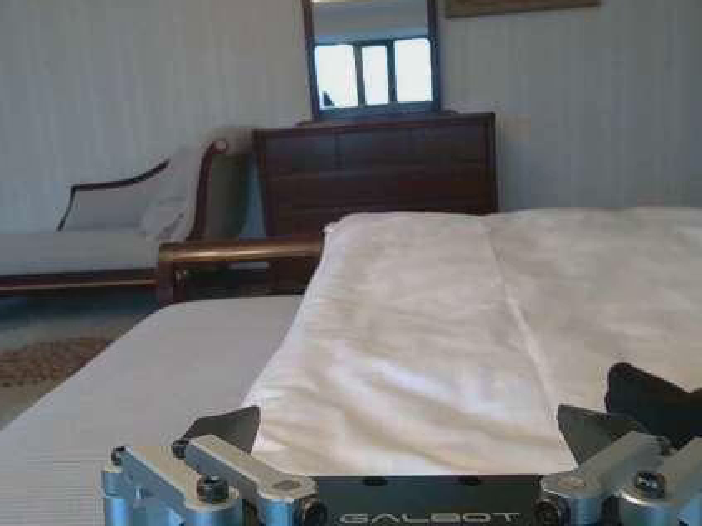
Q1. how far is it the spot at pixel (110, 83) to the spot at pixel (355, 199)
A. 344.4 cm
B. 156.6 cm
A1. B

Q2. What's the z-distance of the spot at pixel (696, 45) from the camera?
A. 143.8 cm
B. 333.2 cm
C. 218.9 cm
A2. B

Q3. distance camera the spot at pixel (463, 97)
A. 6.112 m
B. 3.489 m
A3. B

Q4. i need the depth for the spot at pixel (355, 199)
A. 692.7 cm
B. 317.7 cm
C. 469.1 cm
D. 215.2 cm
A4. B

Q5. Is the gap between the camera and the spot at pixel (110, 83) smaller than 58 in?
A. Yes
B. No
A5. B

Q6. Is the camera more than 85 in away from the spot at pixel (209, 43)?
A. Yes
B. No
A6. A

